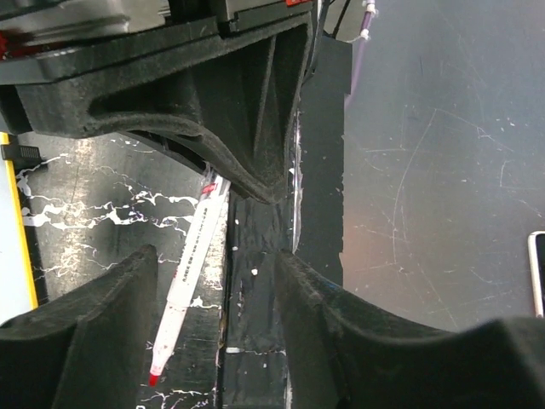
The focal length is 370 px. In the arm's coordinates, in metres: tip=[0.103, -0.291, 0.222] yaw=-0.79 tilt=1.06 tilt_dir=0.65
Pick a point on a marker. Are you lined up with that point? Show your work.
Marker: pixel (215, 191)
Where the gripper would land if lowered straight down: (214, 252)
Offset right in the image: about -0.001 m
Offset up in the image: about 0.025 m
Image right, in the arm's axes = (cos(yaw), sin(yaw)) = (cos(-0.79), sin(-0.79)) = (0.704, -0.710)
Image up, in the arm's axes = (-sin(yaw), cos(yaw)) = (0.710, 0.704)
Move = offset right * image right + offset up * image up = -0.001 * (0.704, -0.710) + 0.025 * (0.710, 0.704) = (0.017, 0.018) m
Target = tip + move = (0.103, -0.291) + (0.017, 0.018) = (0.120, -0.273) m
Distance to move = sqrt(0.017^2 + 0.018^2) = 0.025 m
Lined up (within 0.02 m)? 0.025 >= 0.02, so no
